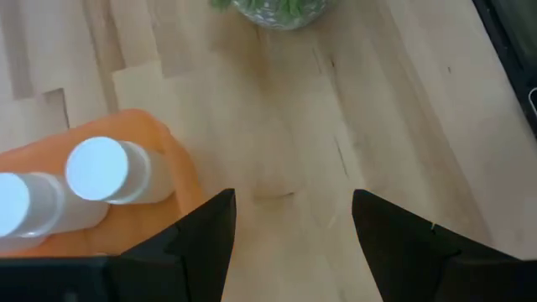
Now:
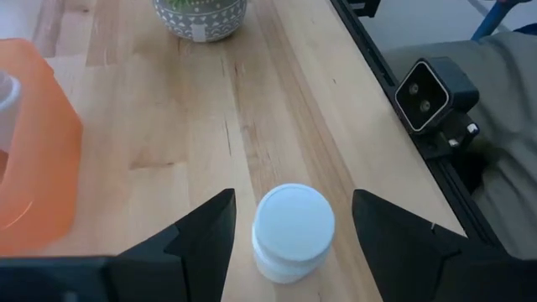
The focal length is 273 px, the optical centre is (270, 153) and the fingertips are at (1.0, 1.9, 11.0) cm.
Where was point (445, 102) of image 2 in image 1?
out of view
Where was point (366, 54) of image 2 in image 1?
[486, 19]
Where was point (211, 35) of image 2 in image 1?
[297, 22]
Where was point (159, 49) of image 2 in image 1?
[236, 42]
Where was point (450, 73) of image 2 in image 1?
out of view
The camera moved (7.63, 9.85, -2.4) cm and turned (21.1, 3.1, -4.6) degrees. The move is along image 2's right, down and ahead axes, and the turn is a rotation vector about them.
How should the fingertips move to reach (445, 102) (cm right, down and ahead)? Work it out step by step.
Same point in image 1: out of view, so can't triangulate
Estimated depth ~ 19.3 cm
Right of the camera = (x - centre x) * depth / focal length = (445 - 270) * 19.3 / 273 = 12.4 cm
Down from the camera = (y - centre y) * depth / focal length = (102 - 153) * 19.3 / 273 = -3.6 cm
Offset = (right, down, depth) - fingertips = (12.4, -3.6, 19.3) - (1.0, 1.9, 11.0) = (11.4, -5.5, 8.3) cm
If I closed now, would that point be between the fingertips? no
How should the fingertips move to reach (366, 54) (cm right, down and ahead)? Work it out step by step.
Same point in image 1: (486, 19)
Lens distortion: small
Without the rotation = (486, 19) rotated by (-21.1, -3.1, 4.6) degrees = (451, 146)
Shift in y = 146 - 54 = 92 px
Pixels from centre = 146 - 153 = -7 px
Depth = (focal length * move down - pixels from centre * move ahead) / shift = (273 * 9.85 - (-7) * (-2.4)) / 92 = (2689.05 - 16.8) / 92 = 2672.25 / 92 = 29.0 cm
Right of the camera = (x - centre x) * depth / focal length = (366 - 270) * 29.0 / 273 = 10.2 cm
Down from the camera = (y - centre y) * depth / focal length = (54 - 153) * 29.0 / 273 = -10.5 cm
Offset = (right, down, depth) - fingertips = (10.2, -10.5, 29.0) - (1.0, 1.9, 11.0) = (9.2, -12.4, 18.0) cm
If I closed now, would that point be between the fingertips? no
